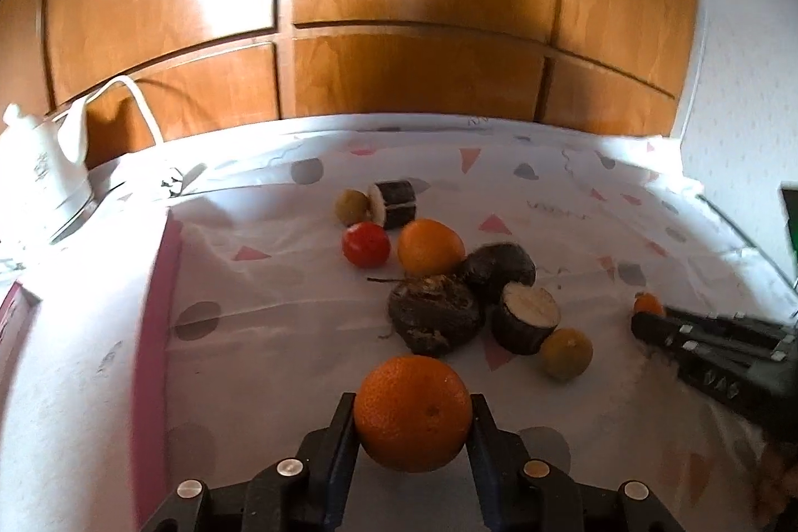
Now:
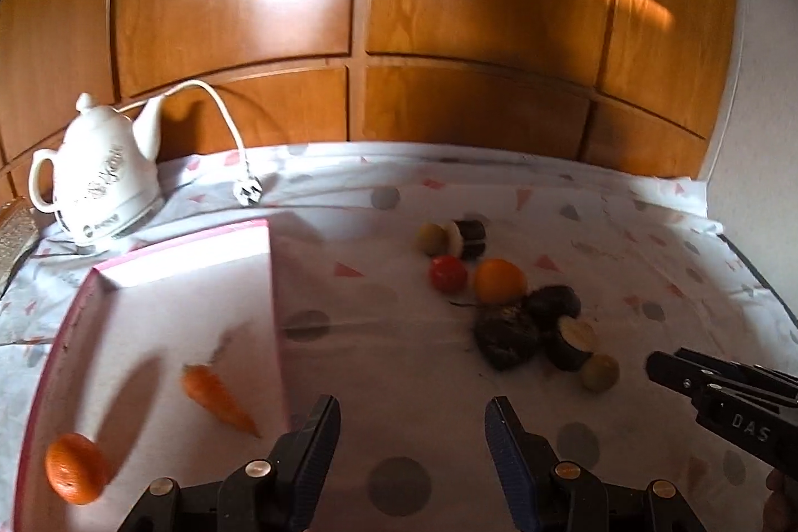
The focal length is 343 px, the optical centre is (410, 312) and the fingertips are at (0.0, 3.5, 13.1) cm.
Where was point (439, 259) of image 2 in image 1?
[355, 227]
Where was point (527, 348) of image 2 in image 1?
[460, 328]
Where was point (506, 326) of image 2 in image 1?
[428, 300]
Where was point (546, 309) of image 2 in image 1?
[485, 275]
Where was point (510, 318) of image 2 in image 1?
[433, 289]
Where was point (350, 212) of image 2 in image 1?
[266, 190]
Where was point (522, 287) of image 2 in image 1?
[457, 252]
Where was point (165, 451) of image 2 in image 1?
[57, 471]
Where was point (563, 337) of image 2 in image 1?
[511, 310]
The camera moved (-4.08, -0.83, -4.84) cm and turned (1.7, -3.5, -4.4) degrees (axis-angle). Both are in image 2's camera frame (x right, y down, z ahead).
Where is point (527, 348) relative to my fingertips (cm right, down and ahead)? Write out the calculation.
Match in image 1: (460, 328)
Lens distortion: too large to triangulate
Estimated depth ≈ 20.2 cm
Right of the camera ≈ 7.2 cm
Down from the camera ≈ 2.2 cm
Offset = (right, down, depth) - fingertips = (7.2, 2.2, 20.2) - (0.0, 3.5, 13.1) = (7.2, -1.3, 7.1) cm
Would the fingertips close on that exact spot? no
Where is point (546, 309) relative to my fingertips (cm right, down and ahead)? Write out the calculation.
Match in image 1: (485, 275)
Lens distortion: too large to triangulate
Estimated depth ≈ 21.7 cm
Right of the camera ≈ 9.1 cm
Down from the camera ≈ -0.2 cm
Offset = (right, down, depth) - fingertips = (9.1, -0.2, 21.7) - (0.0, 3.5, 13.1) = (9.1, -3.7, 8.6) cm
Would the fingertips close on that exact spot? no
